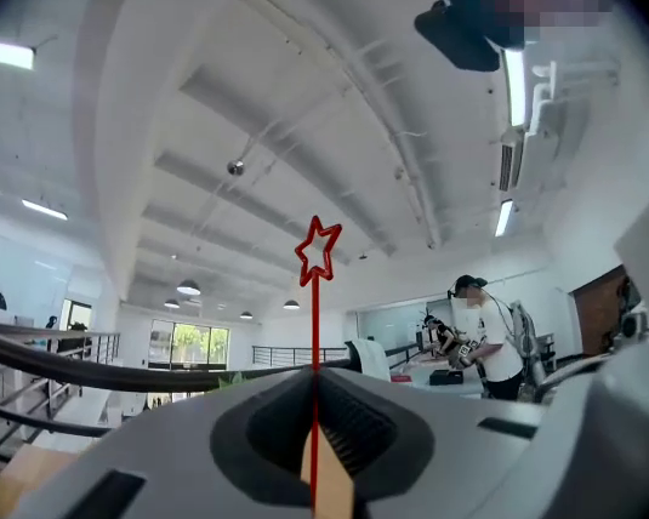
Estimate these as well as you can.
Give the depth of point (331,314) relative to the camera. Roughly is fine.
590 centimetres

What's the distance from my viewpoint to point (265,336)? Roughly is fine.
704 centimetres

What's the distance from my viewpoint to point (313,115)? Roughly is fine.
198 centimetres

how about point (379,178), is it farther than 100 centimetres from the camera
Yes

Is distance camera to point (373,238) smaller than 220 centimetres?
No

